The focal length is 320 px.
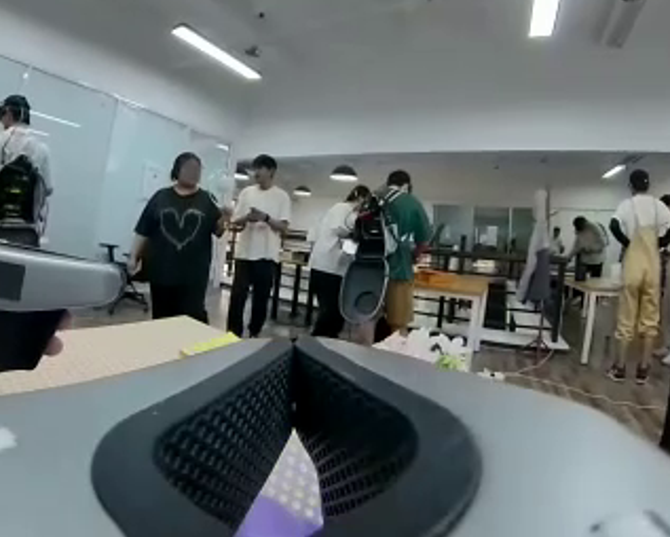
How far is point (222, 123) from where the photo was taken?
13.470 feet

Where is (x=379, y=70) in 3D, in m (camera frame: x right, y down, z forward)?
(0.634, -2.472, 3.538)

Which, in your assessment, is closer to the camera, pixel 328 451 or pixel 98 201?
pixel 328 451

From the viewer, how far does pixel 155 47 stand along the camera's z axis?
2.824 meters

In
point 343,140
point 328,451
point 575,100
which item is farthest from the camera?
point 343,140

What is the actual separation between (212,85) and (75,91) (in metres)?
1.971

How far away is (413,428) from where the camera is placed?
0.318 ft

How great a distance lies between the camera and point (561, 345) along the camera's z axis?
303.1cm

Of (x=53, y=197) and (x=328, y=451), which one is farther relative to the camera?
(x=53, y=197)

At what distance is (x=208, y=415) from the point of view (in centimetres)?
9.6

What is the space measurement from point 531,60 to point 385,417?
13.577 feet

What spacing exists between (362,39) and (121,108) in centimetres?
309.4

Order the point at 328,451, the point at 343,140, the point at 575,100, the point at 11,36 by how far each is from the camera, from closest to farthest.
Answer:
the point at 328,451 → the point at 11,36 → the point at 575,100 → the point at 343,140

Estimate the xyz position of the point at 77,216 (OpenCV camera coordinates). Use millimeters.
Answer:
(-2640, -378, 2667)

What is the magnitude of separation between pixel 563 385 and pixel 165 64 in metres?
5.218

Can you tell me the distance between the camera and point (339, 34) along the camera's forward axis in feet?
10.657

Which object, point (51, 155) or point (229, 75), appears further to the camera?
point (229, 75)

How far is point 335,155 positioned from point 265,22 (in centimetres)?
192.7

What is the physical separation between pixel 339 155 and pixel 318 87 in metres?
1.081

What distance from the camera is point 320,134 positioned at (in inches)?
156.89

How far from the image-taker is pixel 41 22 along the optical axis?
1.659 m

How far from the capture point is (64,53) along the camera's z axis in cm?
198.9

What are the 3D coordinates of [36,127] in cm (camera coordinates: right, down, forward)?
(-281.9, -113.3, 204.5)
